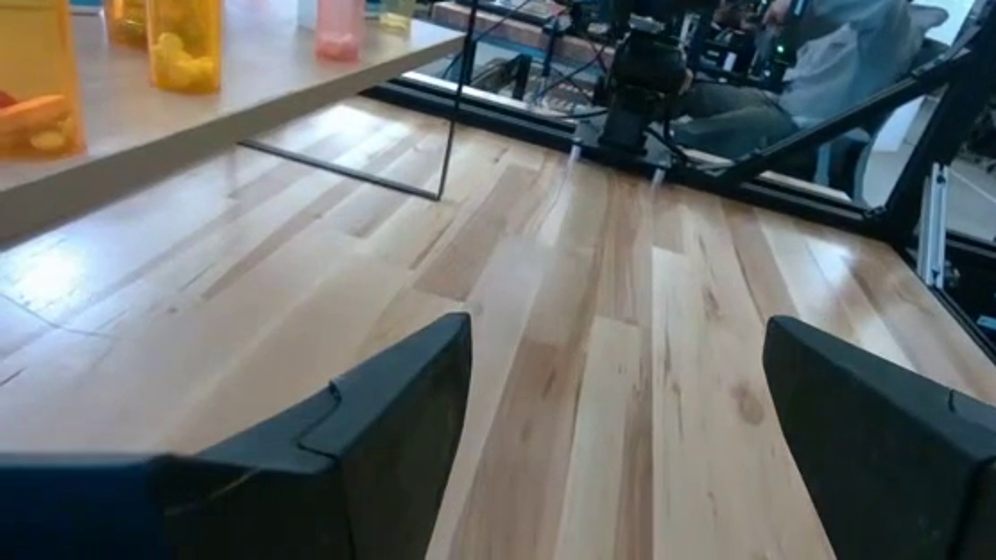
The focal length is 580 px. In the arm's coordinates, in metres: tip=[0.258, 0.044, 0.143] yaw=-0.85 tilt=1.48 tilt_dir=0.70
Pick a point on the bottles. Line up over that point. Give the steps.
Bottles: pixel (181, 6)
Going straight down, the gripper lands: below the picture
Error right in the picture ≈ -0.159 m
Error up in the picture ≈ 0.129 m
Picture right, in the arm's axes = (cos(yaw), sin(yaw)) = (cos(-0.85), sin(-0.85)) = (0.660, -0.751)
Picture up, in the arm's axes = (-sin(yaw), cos(yaw)) = (0.751, 0.660)
Move = error right * picture right + error up * picture up = -0.159 * (0.660, -0.751) + 0.129 * (0.751, 0.660) = (-0.008, 0.205) m
Target = tip + move = (0.258, 0.044) + (-0.008, 0.205) = (0.250, 0.249) m
Length of the move = sqrt((-0.008)^2 + 0.205^2) = 0.205 m
Lined up before the move (within 0.02 m)? 0.205 >= 0.02, so no
